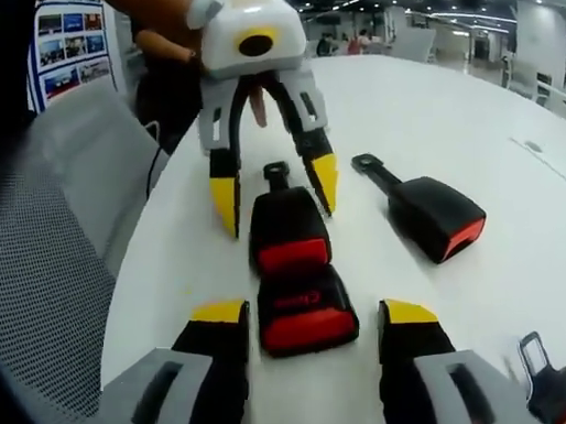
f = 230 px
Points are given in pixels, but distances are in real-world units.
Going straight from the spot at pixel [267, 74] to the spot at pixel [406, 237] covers 7 in.
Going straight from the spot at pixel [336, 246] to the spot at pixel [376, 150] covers 7 in.
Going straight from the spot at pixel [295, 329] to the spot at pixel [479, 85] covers 41 in.
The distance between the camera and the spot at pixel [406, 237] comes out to 7 in.
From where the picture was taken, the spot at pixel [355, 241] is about 7 in away.
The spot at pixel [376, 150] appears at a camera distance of 11 in.
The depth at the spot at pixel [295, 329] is 4 in.
